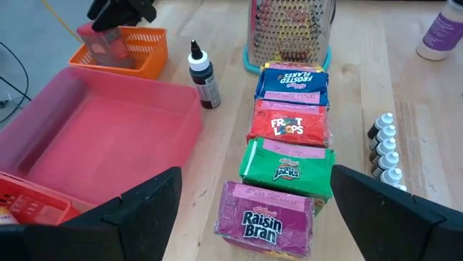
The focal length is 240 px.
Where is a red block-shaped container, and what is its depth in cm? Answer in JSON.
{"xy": [108, 126], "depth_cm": 39.2}
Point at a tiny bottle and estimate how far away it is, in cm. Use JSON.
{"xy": [385, 120], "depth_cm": 29.6}
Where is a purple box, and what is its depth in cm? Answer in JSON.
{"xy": [265, 217], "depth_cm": 17.2}
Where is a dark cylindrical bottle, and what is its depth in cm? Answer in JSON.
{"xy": [201, 69], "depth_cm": 32.0}
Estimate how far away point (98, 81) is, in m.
0.394
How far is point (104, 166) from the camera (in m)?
0.351
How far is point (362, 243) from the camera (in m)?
0.085
